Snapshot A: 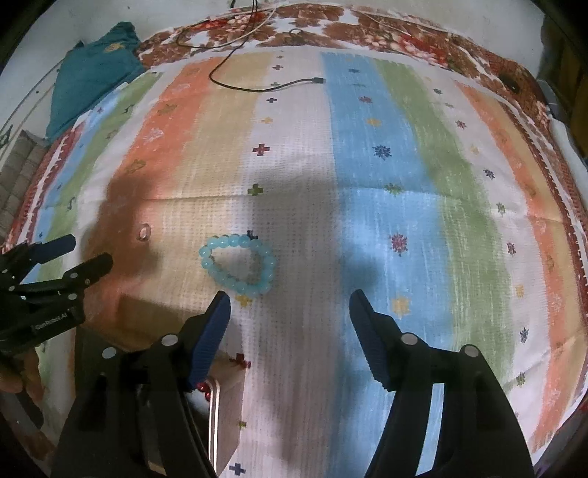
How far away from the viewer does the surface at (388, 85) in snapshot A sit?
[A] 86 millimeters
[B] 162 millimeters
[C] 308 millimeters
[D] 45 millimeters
[C]

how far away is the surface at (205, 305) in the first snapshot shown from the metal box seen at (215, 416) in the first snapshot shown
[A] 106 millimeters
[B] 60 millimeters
[A]

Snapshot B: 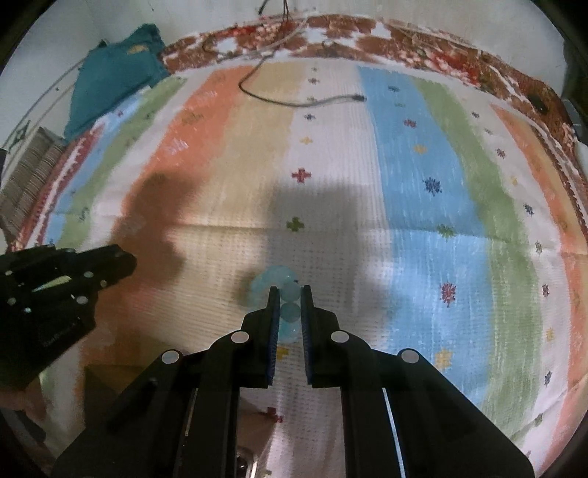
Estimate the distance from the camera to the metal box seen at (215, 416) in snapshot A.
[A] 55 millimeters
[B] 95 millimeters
[B]

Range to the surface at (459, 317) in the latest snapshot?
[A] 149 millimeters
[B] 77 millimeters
[A]

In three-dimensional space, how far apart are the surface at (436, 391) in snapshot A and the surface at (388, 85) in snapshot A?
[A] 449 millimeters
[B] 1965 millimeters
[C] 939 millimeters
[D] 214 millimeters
[A]

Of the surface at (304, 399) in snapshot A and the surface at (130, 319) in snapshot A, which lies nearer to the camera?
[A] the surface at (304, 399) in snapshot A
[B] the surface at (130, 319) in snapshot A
[A]

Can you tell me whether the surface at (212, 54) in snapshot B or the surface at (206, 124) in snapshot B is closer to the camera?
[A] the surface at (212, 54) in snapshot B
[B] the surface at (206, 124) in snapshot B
[B]

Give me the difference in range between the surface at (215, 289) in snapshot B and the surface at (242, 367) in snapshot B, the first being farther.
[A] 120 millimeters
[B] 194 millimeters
[A]

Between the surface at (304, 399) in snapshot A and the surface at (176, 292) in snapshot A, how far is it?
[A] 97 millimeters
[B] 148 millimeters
[B]

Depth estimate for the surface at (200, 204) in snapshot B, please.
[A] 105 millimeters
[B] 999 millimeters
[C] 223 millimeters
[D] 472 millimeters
[C]

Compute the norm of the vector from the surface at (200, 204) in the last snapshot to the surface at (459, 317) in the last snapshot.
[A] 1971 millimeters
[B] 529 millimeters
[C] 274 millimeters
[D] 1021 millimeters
[C]

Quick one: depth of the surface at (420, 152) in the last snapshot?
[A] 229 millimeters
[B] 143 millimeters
[A]

